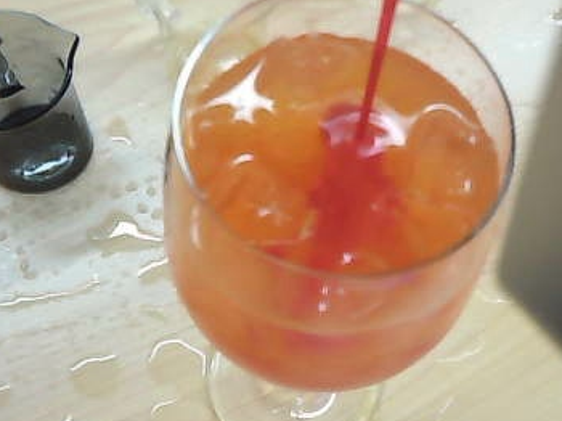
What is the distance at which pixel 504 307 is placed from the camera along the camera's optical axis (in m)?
0.33

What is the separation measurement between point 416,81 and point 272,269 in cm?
6.0

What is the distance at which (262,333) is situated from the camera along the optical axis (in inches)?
5.69

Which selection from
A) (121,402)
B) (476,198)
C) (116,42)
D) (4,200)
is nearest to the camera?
(476,198)

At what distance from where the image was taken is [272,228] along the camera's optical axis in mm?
145

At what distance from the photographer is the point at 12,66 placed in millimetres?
344

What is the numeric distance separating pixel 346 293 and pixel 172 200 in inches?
1.59

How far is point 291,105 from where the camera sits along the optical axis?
0.16m

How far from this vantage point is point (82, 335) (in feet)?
1.05

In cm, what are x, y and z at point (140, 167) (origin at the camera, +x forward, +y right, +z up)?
(35.7, -6.7, 2.0)

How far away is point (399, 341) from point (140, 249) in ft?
0.69

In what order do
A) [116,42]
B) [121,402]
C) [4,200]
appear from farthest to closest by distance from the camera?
[116,42] → [4,200] → [121,402]

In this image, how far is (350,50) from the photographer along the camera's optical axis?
163 mm

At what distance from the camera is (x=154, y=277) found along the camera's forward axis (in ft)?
1.09

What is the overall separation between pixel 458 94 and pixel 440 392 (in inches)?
7.59

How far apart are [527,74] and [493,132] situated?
26.5 cm

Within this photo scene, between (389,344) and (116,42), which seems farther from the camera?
(116,42)

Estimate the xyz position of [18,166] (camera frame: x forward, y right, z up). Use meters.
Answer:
(0.330, -0.115, 0.019)

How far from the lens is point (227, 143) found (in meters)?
0.15

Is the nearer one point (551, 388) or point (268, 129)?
point (268, 129)

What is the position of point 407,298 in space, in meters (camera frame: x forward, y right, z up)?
(0.137, 0.024, -0.017)

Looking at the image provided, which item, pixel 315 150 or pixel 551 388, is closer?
pixel 315 150
